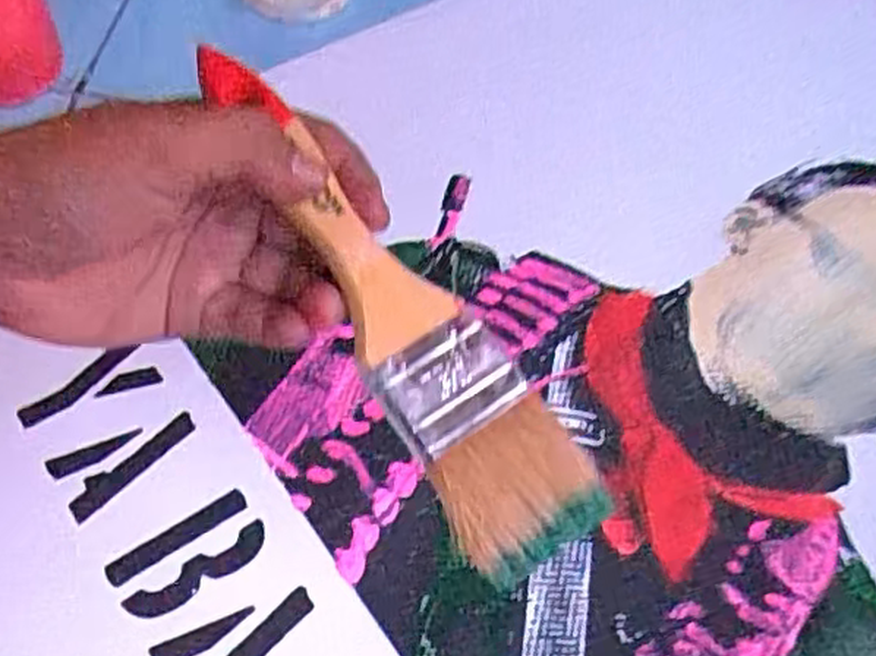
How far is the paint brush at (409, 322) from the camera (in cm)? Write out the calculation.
Edges: (204, 45), (515, 585)
Real size across the view ~ 17.8 cm
Size in pixels = sqrt((515 - 204)**2 + (585 - 45)**2) = 623 px
Focal length ~ 830 px
Distance from the camera = focal length * real size / size in pixels = 830 * 17.8 / 623 = 23.7 cm
